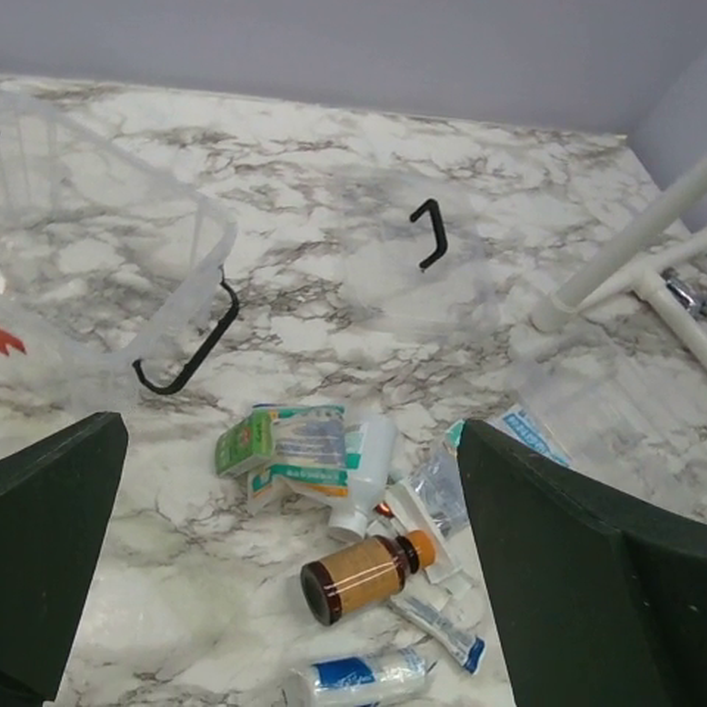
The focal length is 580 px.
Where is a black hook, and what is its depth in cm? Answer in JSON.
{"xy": [429, 205], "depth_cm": 62.5}
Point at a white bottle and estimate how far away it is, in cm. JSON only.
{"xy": [370, 438], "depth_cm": 46.1}
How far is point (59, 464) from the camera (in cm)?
11.1
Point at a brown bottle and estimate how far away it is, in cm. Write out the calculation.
Position in the image: (360, 575)
Edges: (306, 600), (431, 540)
Apparent size = √((431 − 306)² + (600 − 540)²) = 139 px
Physical size ≈ 10.4 cm
Distance from the camera = focal length × physical size / apparent size = 580 × 10.4 / 139 = 43.4 cm
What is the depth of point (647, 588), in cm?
6.6
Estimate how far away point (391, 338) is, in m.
0.58
